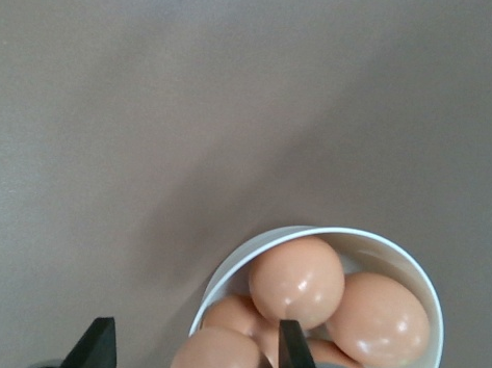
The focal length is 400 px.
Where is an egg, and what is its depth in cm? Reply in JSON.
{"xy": [296, 278], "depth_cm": 16.6}
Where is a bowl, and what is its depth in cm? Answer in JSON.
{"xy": [363, 251], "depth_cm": 19.4}
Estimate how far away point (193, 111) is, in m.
0.193
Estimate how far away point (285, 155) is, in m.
0.203
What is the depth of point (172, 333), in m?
0.211
